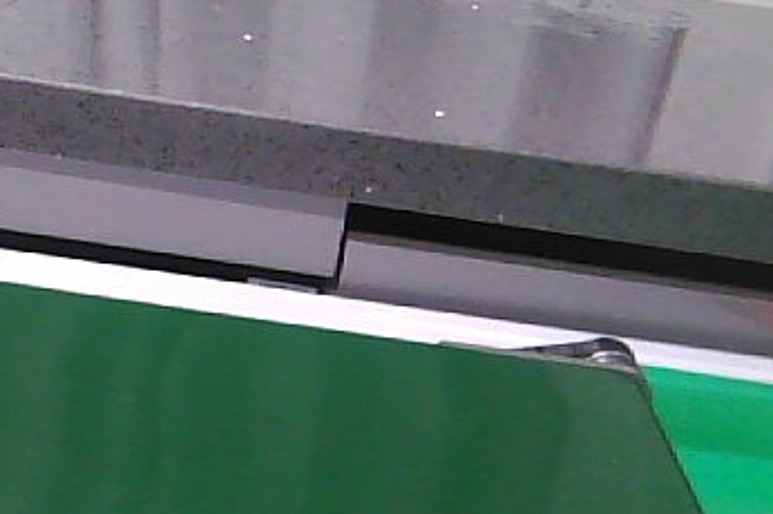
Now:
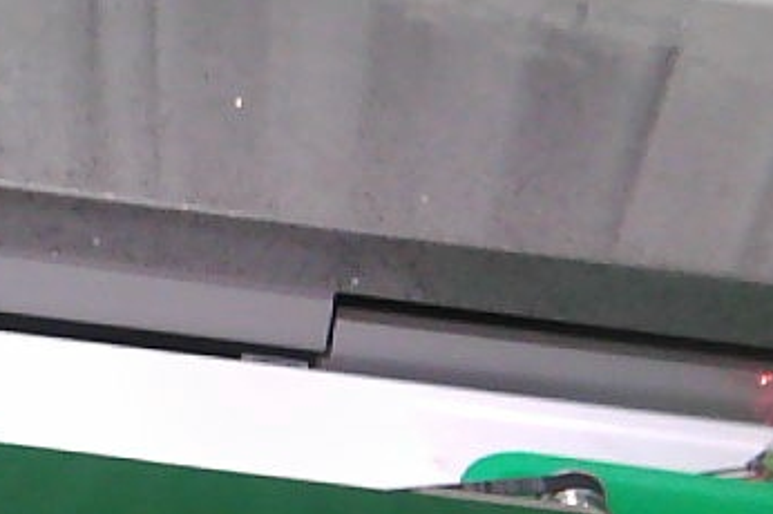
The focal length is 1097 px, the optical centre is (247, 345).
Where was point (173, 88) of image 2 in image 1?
[181, 24]
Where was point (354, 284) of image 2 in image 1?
[367, 193]
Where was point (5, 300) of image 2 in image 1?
[5, 211]
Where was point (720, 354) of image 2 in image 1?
[744, 280]
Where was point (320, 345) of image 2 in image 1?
[330, 269]
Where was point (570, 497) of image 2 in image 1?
[603, 357]
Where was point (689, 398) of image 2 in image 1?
[711, 329]
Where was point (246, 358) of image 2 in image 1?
[254, 282]
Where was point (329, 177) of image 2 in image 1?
[342, 94]
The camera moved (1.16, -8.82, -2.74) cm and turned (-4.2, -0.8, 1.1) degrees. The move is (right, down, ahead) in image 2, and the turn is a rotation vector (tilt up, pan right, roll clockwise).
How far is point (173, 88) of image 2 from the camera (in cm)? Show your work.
Match in image 1: (181, 24)
Lens distortion: small
Without the rotation = (181, 24) rotated by (4.2, 0.8, -1.1) degrees = (188, -64)
Disparity in y = -64 - 88 = -152 px
Pixels from centre = -64 - 345 = -409 px
Depth = (focal length · move down - pixels from centre · move ahead) / disparity = (1097 · (-8.82) - (-409) · (-2.74)) / (-152) = (-9675.54 - 1120.66) / (-152) = -10796.2 / (-152) = 71.0 cm
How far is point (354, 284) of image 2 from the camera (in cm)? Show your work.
Match in image 1: (367, 193)
Lens distortion: small
Without the rotation = (367, 193) rotated by (4.2, 0.8, -1.1) degrees = (380, 107)
Disparity in y = 107 - 284 = -177 px
Pixels from centre = 107 - 345 = -238 px
Depth = (focal length · move down - pixels from centre · move ahead) / disparity = (1097 · (-8.82) - (-238) · (-2.74)) / (-177) = (-9675.54 - 652.12) / (-177) = -10327.66 / (-177) = 58.3 cm
